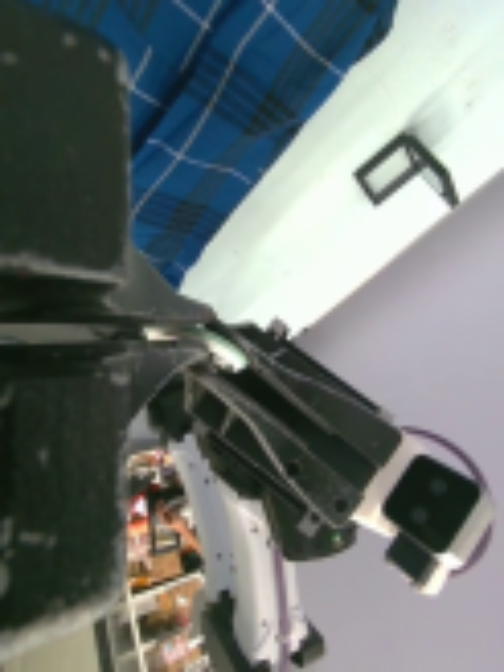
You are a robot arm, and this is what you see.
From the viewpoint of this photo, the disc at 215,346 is 149 millimetres away.
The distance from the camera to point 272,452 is 194 millimetres.
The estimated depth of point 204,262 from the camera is 500 millimetres.
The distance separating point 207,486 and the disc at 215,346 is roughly 403 millimetres.
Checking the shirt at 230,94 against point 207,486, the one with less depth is the shirt at 230,94.
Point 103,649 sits 3587 millimetres from the camera.
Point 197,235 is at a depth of 443 millimetres.
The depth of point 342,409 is 205 millimetres.
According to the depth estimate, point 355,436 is 207 millimetres from the camera.
